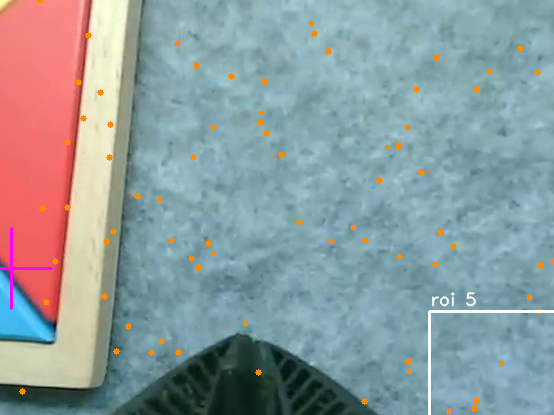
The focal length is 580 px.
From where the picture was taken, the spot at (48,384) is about 5.1 inches away.
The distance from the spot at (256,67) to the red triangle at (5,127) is 2.5 inches.
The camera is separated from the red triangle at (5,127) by 5.6 inches.
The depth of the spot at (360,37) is 5.8 inches.
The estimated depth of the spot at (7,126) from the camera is 5.6 inches.
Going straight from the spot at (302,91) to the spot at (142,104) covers 1.6 inches.
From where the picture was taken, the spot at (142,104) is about 5.9 inches away.
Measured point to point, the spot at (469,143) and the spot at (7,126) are 4.4 inches apart.
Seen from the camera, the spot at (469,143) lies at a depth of 5.5 inches.
